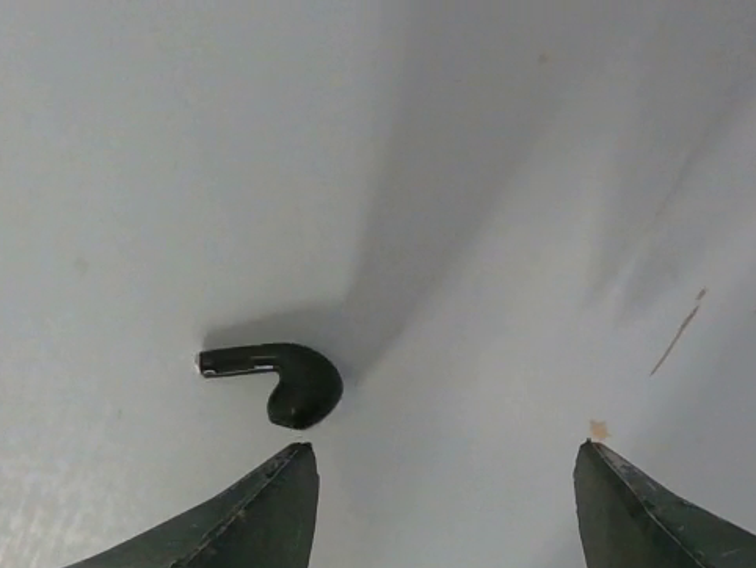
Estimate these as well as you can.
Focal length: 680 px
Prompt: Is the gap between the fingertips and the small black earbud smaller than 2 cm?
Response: No.

